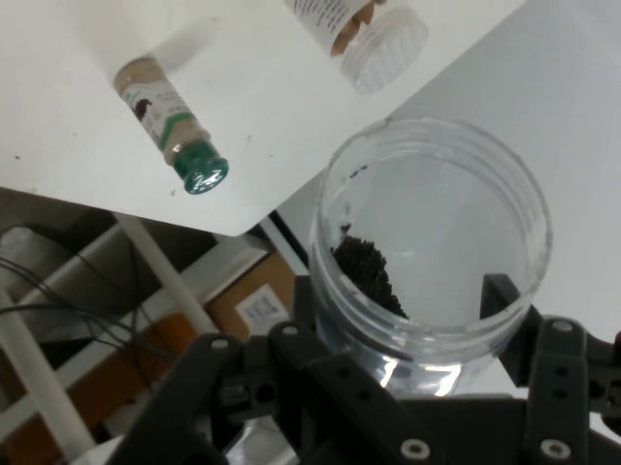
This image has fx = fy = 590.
Quick check: width of the small green-capped spice bottle?
1.3 inches.
Compute the depth of the cardboard box at pixel column 257, row 302 in camera coordinates.
54.9 inches.
Sanity check: how long is the small green-capped spice bottle really?
4.3 inches.
